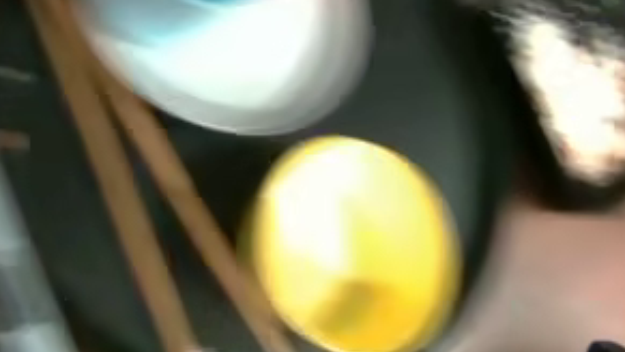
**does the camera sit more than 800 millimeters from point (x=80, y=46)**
Nope.

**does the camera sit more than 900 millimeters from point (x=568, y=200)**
Nope.

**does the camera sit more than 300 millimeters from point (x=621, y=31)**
Yep.

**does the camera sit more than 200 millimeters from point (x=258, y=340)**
Yep.

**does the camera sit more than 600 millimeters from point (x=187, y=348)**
Nope.

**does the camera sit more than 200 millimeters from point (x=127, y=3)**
Yep.

